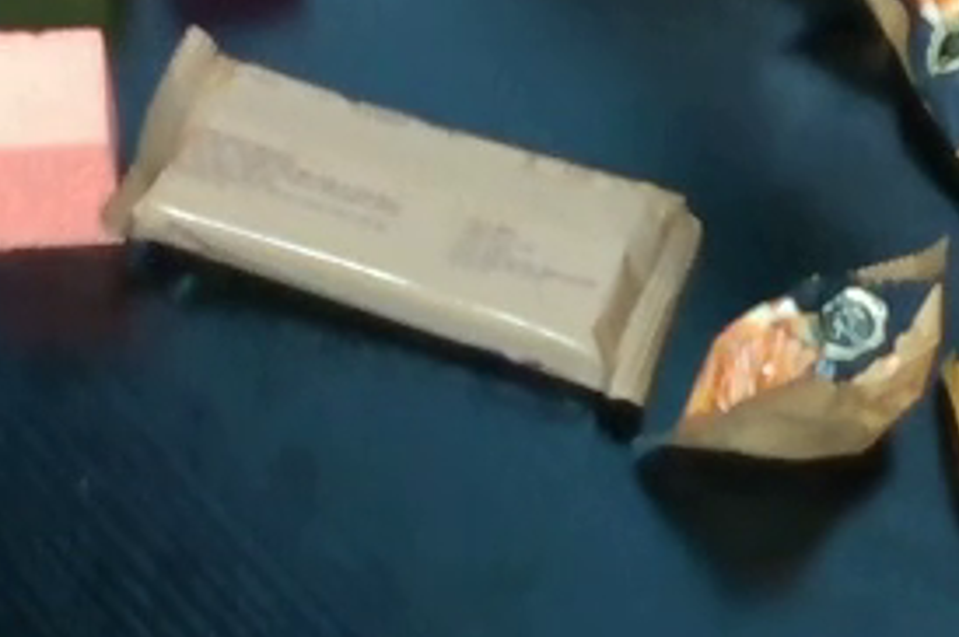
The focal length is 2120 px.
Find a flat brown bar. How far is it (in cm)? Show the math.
Pixel: (411, 222)
Edge pixels: (145, 128), (676, 306)
Span in pixels = sqrt((676 - 145)^2 + (306 - 128)^2) = 560 px
True span ≈ 13.4 cm
Distance = focal length * true span / span in pixels = 2120 * 13.4 / 560 = 50.7 cm
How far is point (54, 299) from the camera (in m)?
0.497
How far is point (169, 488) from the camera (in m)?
0.474
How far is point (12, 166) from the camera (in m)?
0.486
